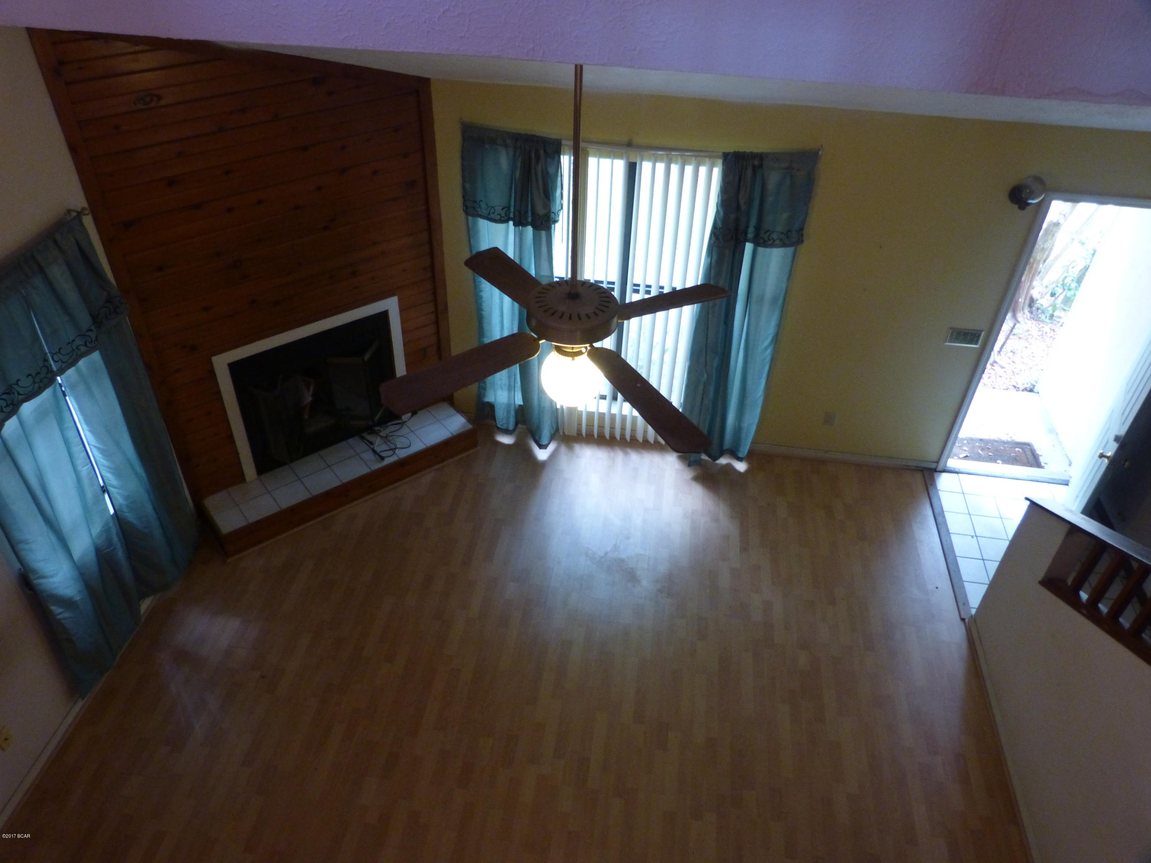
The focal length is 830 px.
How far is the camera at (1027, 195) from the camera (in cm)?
457.4
